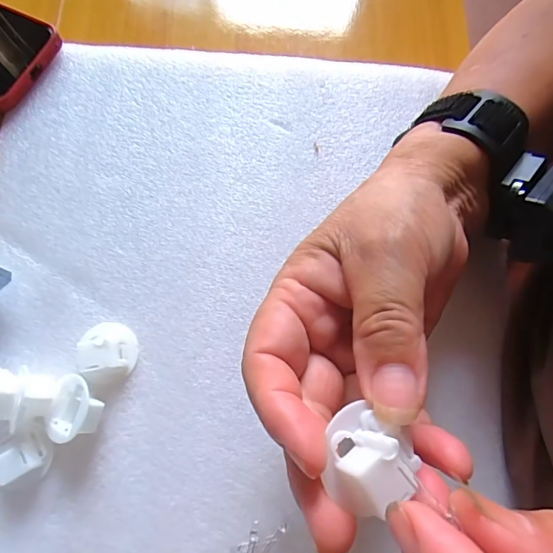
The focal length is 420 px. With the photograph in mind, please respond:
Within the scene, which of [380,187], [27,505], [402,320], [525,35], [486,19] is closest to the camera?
[402,320]

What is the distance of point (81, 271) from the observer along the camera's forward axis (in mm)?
249

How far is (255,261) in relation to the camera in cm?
25.3

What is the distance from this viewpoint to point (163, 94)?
279mm

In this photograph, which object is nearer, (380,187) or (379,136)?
(380,187)

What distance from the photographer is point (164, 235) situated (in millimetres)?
255

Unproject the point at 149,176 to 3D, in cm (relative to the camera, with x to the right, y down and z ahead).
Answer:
(-8.0, -6.3, 26.5)

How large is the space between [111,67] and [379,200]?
0.223m

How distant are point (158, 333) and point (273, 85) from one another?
17.9 cm

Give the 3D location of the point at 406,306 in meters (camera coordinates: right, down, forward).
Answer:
(0.042, 0.010, 0.137)

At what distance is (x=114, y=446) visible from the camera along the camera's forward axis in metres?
0.225

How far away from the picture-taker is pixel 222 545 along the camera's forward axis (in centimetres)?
21.4

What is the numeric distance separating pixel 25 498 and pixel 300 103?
27.9 centimetres

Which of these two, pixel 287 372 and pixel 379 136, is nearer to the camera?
pixel 287 372

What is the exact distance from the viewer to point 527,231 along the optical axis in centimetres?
20.3

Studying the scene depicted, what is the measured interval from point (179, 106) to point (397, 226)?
0.191m

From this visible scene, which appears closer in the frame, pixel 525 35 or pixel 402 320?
pixel 402 320

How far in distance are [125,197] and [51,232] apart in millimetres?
48

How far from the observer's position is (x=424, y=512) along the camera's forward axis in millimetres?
99

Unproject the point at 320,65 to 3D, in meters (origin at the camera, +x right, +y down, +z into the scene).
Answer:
(0.030, -0.144, 0.287)

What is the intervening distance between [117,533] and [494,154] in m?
0.266

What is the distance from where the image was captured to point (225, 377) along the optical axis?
236mm

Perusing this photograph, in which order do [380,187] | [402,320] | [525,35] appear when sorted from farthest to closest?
[525,35] → [380,187] → [402,320]
